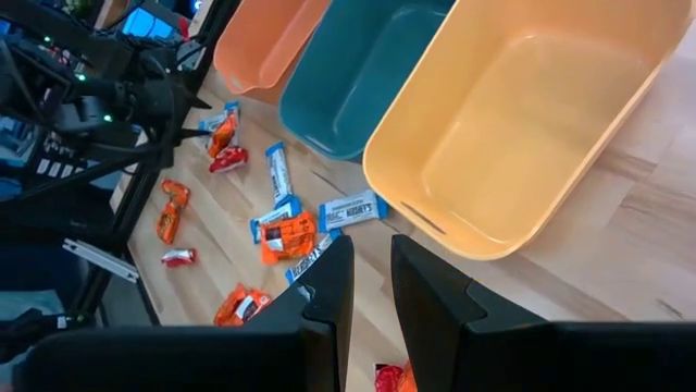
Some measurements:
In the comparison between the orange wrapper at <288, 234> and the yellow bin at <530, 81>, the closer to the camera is the yellow bin.
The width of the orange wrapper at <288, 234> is 1.8in.
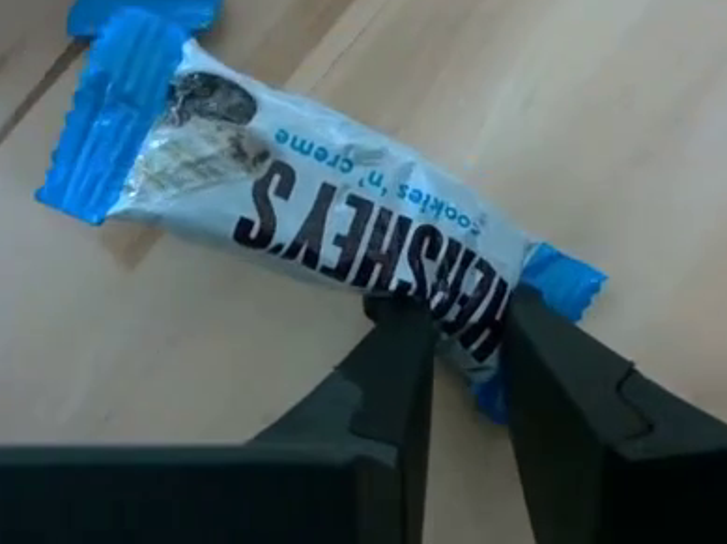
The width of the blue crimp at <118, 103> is 0.4in.
